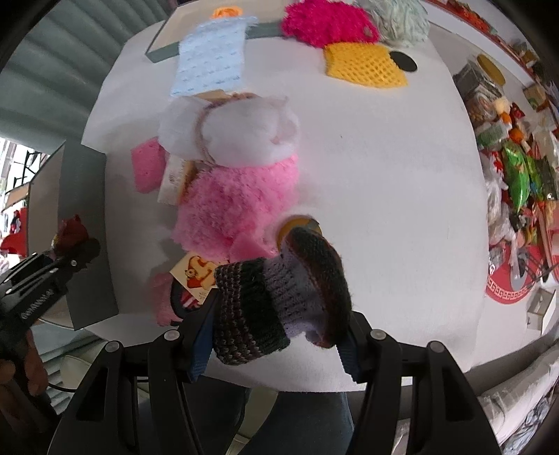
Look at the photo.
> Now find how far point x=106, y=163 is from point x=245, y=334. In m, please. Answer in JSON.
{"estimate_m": 0.340}
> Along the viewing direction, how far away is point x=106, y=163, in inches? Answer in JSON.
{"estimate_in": 9.7}
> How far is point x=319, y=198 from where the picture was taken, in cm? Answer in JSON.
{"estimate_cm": 21.1}
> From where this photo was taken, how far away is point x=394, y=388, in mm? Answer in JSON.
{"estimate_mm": 44}
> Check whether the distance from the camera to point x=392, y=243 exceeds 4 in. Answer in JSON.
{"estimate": true}
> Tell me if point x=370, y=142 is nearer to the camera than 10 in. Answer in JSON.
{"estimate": true}
